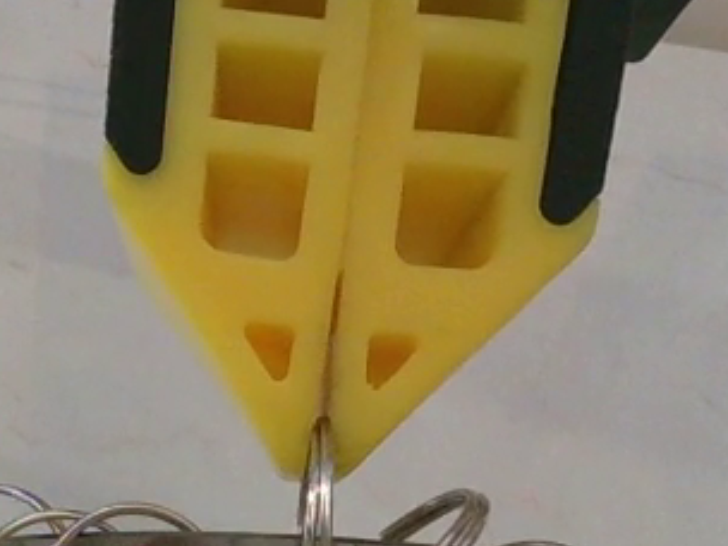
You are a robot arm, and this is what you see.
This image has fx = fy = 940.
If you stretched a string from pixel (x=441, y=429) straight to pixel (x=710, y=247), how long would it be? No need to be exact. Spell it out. twenty-two centimetres
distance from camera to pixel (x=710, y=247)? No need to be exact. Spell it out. forty-nine centimetres
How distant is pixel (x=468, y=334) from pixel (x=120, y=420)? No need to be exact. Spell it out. twenty-three centimetres
